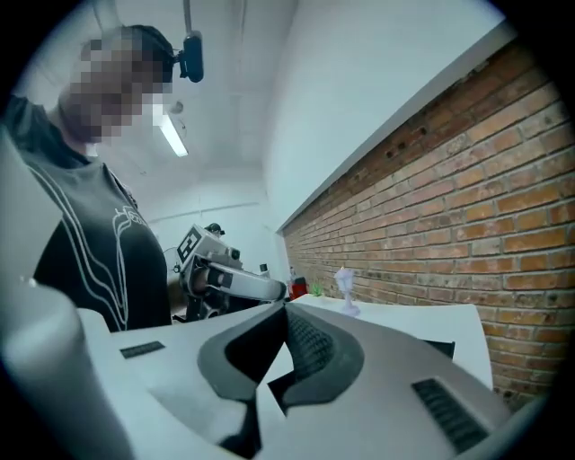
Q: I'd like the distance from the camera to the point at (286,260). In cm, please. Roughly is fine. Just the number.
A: 240
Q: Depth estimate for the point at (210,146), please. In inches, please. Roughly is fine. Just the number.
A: 82
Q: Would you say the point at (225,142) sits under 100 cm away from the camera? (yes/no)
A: no
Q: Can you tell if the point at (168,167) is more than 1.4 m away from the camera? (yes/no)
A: yes
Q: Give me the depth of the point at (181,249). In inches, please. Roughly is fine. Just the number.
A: 8
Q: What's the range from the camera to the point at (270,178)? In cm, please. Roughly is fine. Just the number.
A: 214
